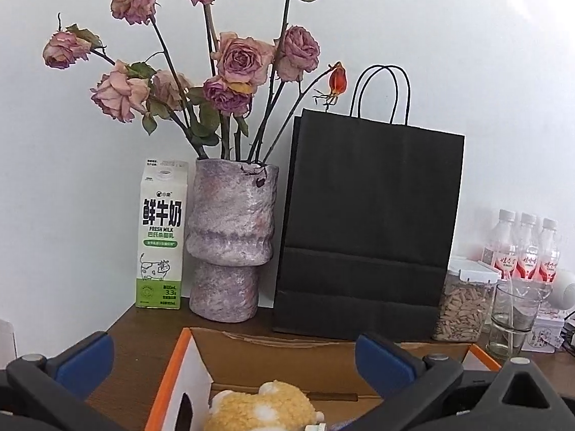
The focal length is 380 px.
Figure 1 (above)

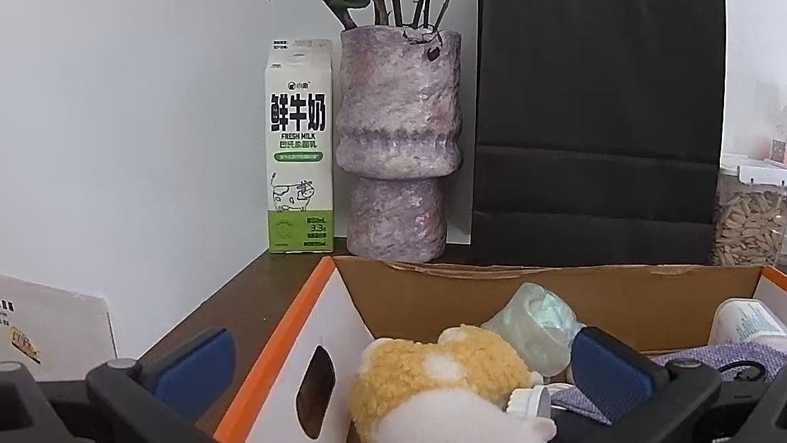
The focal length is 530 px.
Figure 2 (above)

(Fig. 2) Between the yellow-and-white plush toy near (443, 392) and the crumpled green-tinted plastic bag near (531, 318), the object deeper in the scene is the crumpled green-tinted plastic bag.
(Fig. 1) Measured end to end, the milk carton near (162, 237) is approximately 23cm.
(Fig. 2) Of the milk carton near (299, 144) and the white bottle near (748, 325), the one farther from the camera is the milk carton.
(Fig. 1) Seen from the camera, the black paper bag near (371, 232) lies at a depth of 52cm.
